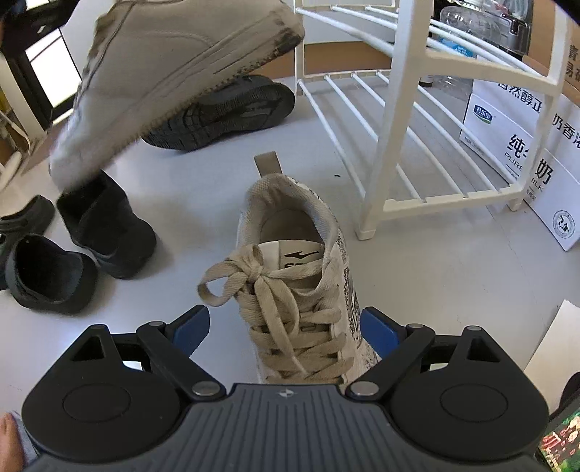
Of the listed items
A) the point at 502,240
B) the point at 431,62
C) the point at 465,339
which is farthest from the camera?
the point at 502,240

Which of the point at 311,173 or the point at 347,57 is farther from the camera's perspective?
the point at 347,57

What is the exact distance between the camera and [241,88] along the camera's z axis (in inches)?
16.84

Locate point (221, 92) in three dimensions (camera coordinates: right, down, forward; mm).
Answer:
(-119, -276, 426)

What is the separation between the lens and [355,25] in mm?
493

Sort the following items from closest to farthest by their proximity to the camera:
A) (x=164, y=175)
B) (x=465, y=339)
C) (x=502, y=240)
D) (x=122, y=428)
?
(x=122, y=428) → (x=465, y=339) → (x=502, y=240) → (x=164, y=175)

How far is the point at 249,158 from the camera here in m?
0.444

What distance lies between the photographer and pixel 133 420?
1.59 inches

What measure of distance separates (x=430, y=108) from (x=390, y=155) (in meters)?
0.411

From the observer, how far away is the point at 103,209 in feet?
0.907

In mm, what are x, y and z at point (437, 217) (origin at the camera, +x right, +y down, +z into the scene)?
(206, -36, 322)

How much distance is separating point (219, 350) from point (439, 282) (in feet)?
0.847

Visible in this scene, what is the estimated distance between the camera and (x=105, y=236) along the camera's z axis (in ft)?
0.955

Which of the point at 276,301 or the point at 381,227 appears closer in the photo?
the point at 276,301

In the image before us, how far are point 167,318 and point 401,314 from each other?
267 millimetres

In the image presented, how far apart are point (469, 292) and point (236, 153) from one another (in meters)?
0.426

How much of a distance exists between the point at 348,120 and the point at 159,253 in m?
0.411

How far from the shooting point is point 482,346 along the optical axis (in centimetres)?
6.7

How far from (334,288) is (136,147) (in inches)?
23.53

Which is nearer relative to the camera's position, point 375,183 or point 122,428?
point 122,428

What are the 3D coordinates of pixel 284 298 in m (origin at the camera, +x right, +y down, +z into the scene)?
(-0.001, 0.035, 0.169)

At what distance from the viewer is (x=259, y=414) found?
0.048 m

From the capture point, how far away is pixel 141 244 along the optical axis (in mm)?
324
